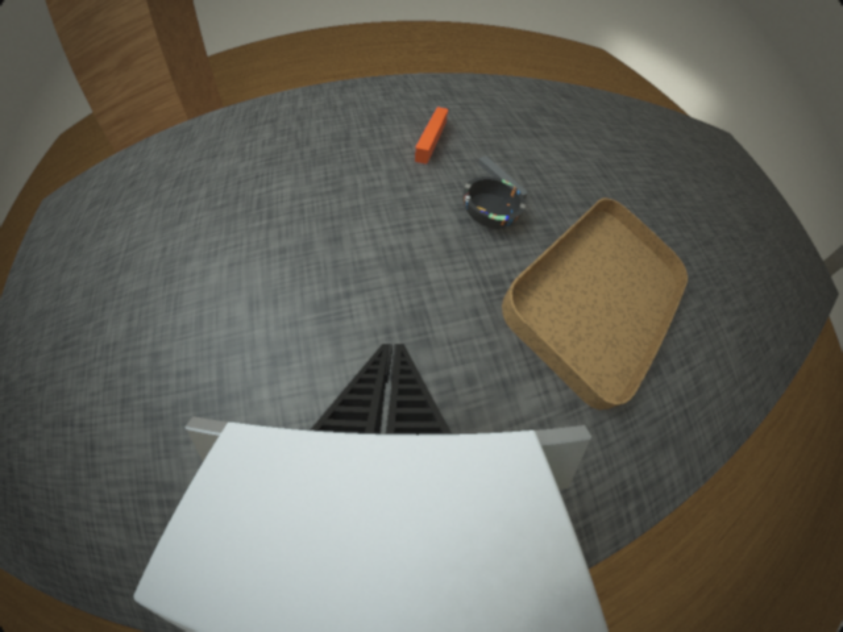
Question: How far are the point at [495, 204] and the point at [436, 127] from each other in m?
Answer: 0.12

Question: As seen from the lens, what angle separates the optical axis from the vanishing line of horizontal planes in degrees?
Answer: 64

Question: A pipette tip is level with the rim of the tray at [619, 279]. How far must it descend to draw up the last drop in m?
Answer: 0.02

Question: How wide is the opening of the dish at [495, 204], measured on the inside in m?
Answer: 0.05

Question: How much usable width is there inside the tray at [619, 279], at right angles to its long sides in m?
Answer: 0.12

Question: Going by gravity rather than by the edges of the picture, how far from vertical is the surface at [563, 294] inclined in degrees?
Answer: 90

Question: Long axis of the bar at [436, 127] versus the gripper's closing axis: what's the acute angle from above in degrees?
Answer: 75

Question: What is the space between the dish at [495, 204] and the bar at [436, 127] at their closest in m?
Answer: 0.06

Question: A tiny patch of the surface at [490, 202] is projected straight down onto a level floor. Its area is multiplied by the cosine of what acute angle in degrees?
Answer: 1

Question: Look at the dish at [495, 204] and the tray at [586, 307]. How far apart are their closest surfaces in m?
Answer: 0.04

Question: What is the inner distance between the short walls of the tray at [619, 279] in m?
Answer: 0.19

